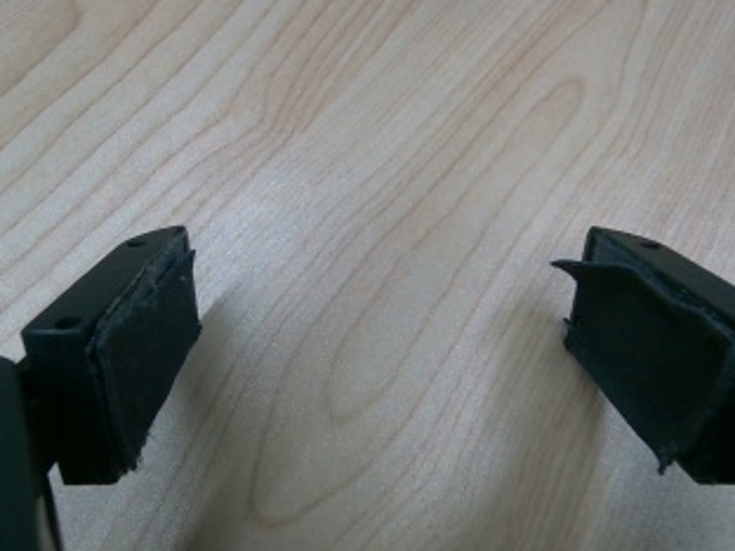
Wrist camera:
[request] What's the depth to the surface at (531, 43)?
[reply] 14 centimetres.
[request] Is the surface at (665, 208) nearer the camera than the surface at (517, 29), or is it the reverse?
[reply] The surface at (665, 208).
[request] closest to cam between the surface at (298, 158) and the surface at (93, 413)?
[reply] The surface at (93, 413).
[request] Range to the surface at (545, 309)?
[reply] 11 centimetres.
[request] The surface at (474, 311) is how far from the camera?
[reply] 11 centimetres.
